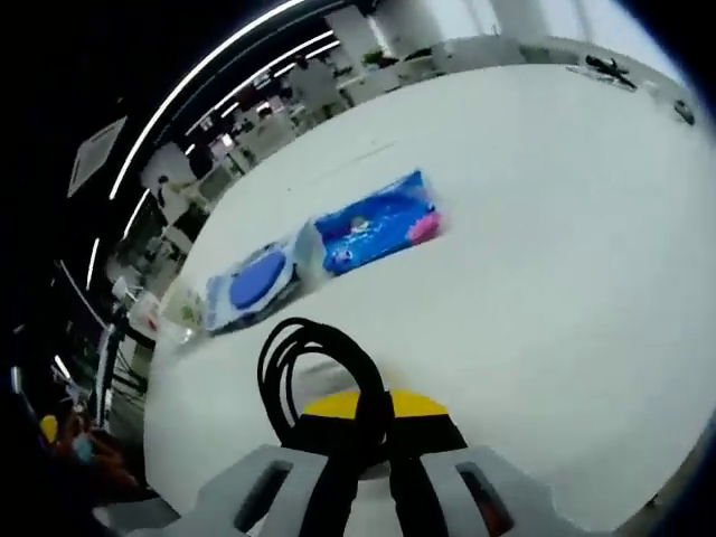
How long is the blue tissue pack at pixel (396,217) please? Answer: From one end to the other, the blue tissue pack at pixel (396,217) is roughly 13 centimetres.
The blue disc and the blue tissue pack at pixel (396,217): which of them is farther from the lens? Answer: Between the blue disc and the blue tissue pack at pixel (396,217), the one lying at greater depth is the blue disc.
